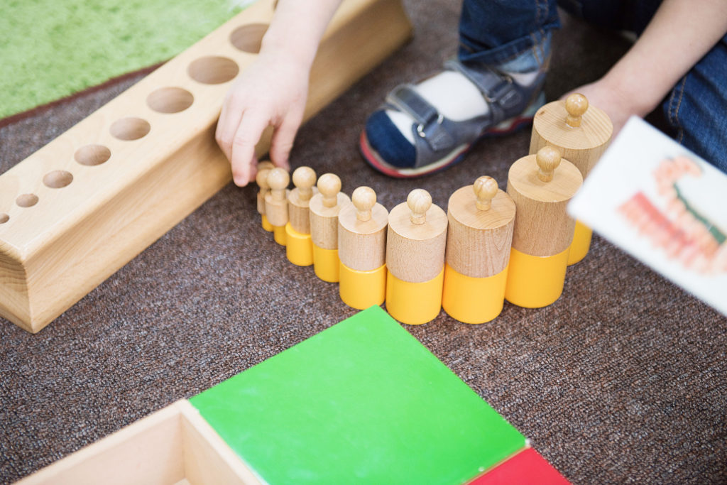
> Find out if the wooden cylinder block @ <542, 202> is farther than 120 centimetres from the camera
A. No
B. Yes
A.
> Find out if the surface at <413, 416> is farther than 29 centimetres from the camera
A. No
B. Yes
B.
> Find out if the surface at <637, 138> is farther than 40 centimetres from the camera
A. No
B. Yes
B.
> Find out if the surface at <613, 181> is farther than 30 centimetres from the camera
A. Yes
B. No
A.
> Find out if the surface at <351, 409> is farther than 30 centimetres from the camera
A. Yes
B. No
A.
